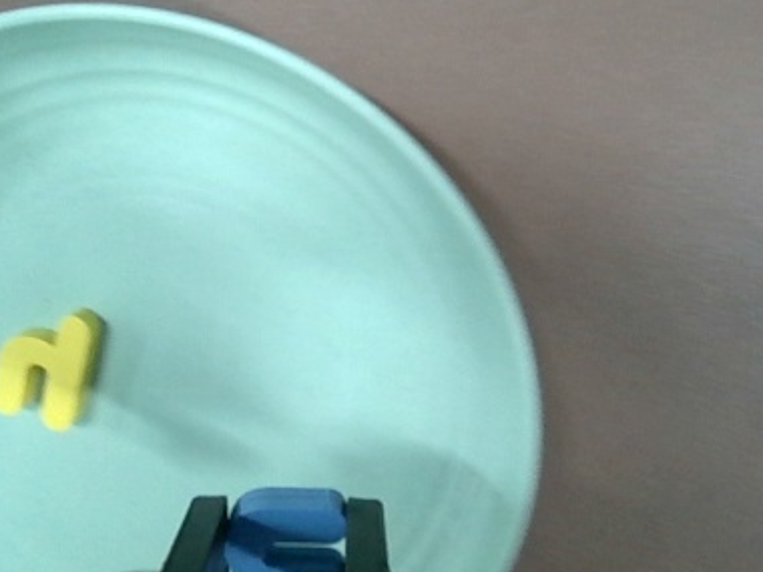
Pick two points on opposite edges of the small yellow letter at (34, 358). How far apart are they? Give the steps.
True size ≈ 2.4 cm
Edges: (2, 348), (92, 376)
Apparent size = sqrt((92 - 2)^2 + (376 - 348)^2) = 94 px
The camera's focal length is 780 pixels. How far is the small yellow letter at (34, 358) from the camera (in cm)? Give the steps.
Depth = focal length * true size / apparent size = 780 * 2.4 / 94 = 19.9 cm
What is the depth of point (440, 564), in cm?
19.9
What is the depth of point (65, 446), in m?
0.21
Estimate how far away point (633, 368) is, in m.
0.20
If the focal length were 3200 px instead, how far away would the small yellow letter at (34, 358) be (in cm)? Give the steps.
Depth = focal length * true size / apparent size = 3200 * 2.4 / 94 = 81.7 cm
